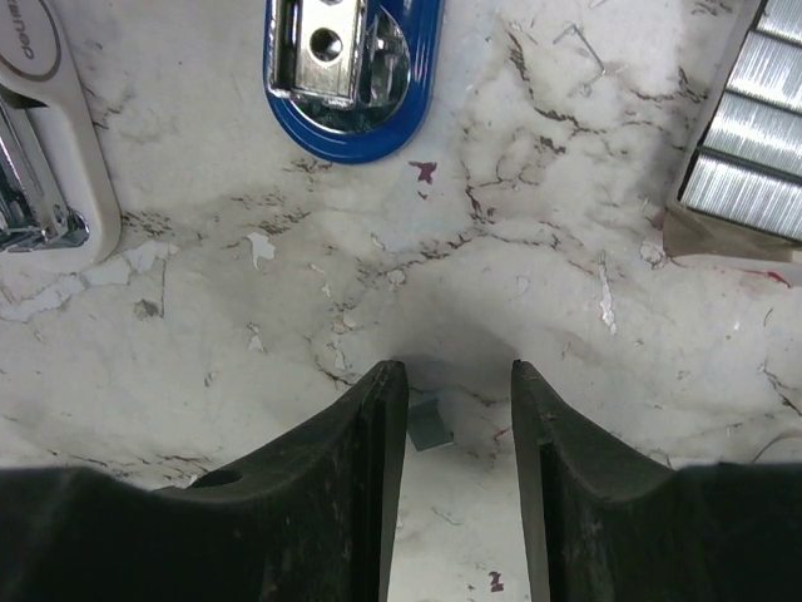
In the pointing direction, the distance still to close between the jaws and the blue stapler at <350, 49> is 1.5 centimeters.
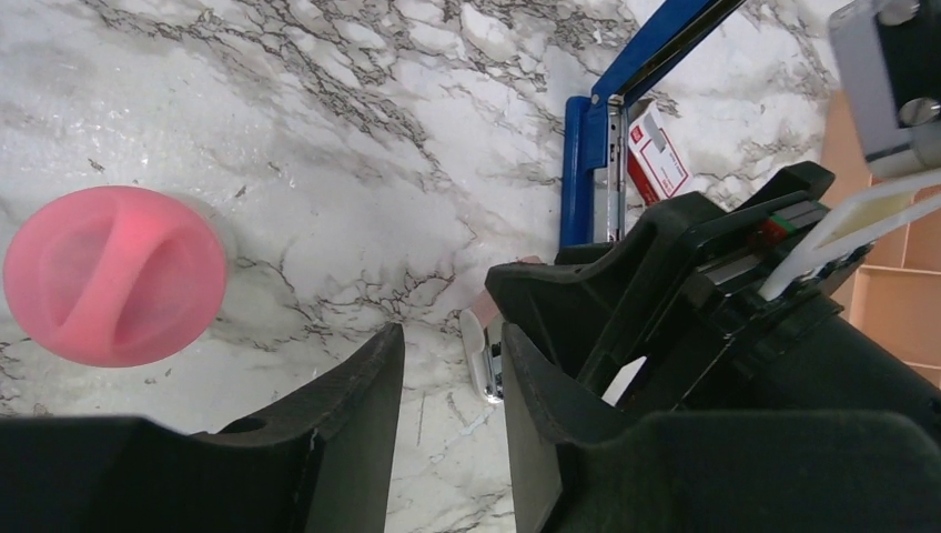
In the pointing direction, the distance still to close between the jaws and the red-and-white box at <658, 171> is 18.3 centimeters.
